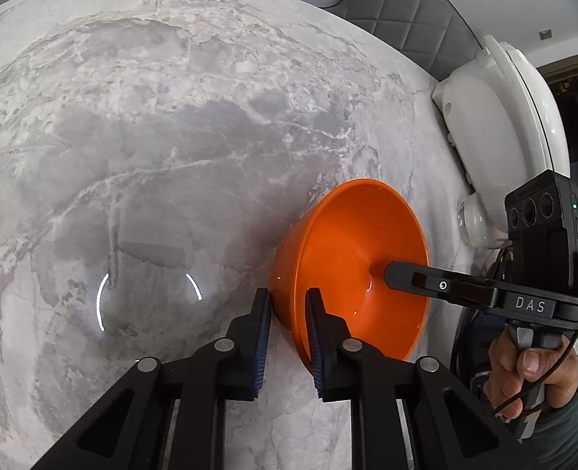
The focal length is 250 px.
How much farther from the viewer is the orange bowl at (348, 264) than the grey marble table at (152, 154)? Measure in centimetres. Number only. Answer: 4.3
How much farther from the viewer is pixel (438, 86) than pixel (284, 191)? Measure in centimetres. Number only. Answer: 16.9
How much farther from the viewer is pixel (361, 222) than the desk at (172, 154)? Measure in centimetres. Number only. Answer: 3.0
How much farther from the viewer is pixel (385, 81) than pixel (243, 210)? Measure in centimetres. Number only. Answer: 11.2
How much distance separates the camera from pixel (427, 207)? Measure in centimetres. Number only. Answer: 25.4
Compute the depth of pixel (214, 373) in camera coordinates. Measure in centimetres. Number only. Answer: 6.2
